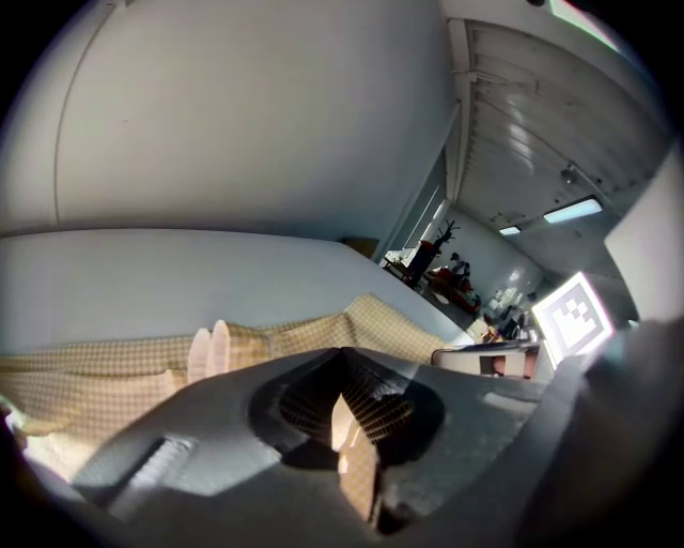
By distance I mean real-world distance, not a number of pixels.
the spot at (454, 165) to the spot at (399, 169) dist	2.339 metres
the spot at (399, 169) observed depth	0.931 metres
greater camera distance (the spot at (322, 204), the spot at (402, 207))	the spot at (402, 207)
depth of the spot at (455, 231)	4.129 metres
viewer distance to the spot at (454, 165)	2.164 metres
